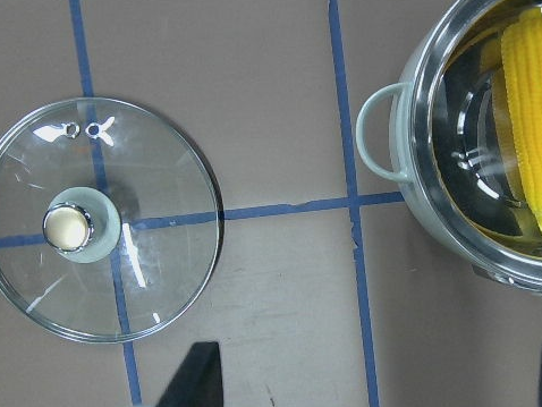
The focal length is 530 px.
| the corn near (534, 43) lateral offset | right: 13 cm |
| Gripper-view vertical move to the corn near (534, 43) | up |
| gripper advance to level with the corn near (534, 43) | 29 cm |
